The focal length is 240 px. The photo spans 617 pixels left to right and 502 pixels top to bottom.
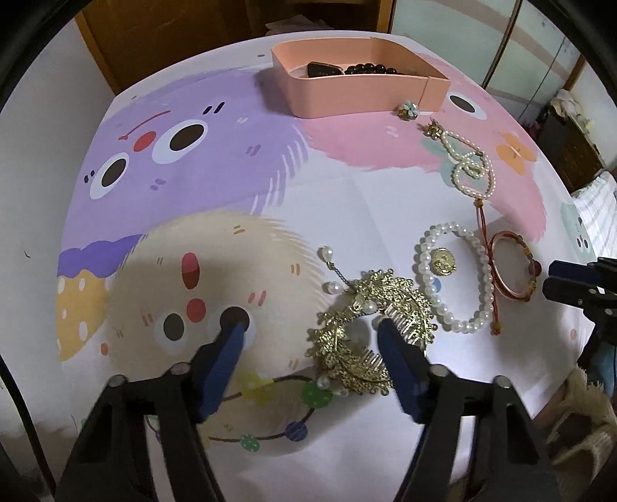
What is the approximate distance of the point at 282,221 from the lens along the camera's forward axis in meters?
0.159

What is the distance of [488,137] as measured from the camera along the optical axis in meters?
0.202

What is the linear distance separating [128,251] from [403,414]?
0.760 feet

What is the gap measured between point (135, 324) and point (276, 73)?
29.1cm

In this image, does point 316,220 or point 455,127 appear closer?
point 316,220

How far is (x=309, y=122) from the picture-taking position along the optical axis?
0.197 m

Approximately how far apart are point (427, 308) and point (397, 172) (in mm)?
109

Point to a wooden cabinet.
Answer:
(192,27)

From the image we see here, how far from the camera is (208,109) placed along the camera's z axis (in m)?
0.214

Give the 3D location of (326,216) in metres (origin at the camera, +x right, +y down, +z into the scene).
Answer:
(0.013, -0.031, 0.160)

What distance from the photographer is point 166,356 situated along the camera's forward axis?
127mm

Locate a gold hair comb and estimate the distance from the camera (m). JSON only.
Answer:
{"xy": [370, 328], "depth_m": 0.133}

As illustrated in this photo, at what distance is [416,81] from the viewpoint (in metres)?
0.169

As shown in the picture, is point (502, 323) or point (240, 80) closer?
point (502, 323)

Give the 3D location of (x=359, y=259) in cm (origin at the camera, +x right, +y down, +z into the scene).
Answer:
(3.4, -0.1, 14.8)

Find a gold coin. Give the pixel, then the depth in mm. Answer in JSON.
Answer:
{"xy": [443, 262], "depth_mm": 145}

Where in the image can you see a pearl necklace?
(467, 165)

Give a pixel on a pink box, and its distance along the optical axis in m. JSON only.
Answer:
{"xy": [358, 87], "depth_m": 0.172}

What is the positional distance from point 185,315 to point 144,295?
0.132 ft

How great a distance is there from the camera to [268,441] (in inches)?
4.31

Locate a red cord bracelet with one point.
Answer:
(513, 274)

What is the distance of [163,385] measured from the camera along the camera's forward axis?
0.201 ft
